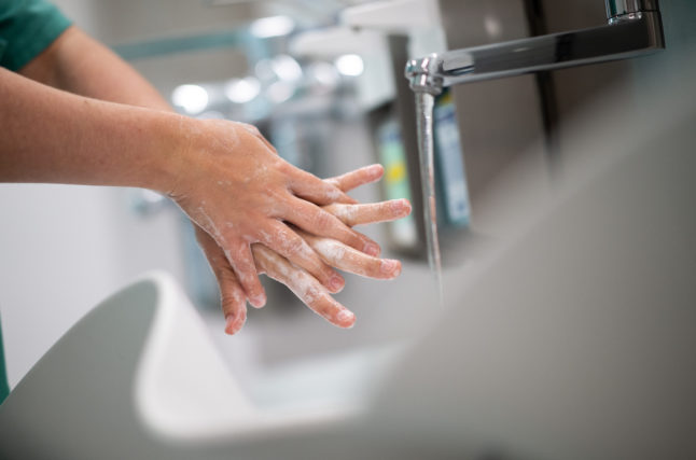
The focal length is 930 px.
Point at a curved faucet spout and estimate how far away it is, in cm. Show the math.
Location: (541, 52)
Edges: (407, 78), (662, 28)
Span in pixels = √((662 - 407)² + (78 - 28)²) = 260 px
True span ≈ 21.0 cm
Depth = focal length · true span / span in pixels = 930 · 21.0 / 260 = 75.1 cm
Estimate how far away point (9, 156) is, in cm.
67.0
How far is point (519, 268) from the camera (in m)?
0.563
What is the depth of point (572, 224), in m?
0.561
